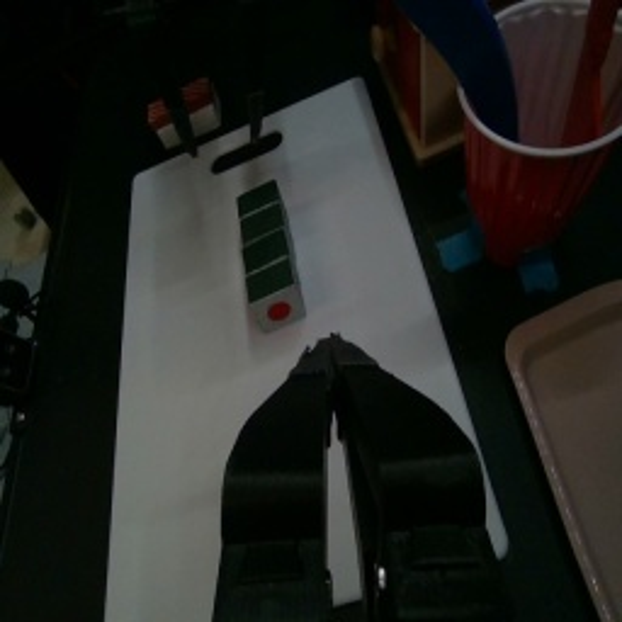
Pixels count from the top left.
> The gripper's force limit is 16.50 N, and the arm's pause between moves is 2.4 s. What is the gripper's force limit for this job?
The gripper's force limit is 16.50 N.
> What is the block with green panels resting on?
A white cutting board
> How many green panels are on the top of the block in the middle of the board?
Four
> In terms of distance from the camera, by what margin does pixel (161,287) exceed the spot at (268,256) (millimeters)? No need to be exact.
about 67 millimeters
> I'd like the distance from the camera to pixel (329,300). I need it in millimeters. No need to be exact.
about 310 millimeters
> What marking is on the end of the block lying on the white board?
A red dot
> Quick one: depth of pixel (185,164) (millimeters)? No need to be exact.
about 423 millimeters
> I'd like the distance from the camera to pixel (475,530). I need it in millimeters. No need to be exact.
about 72 millimeters
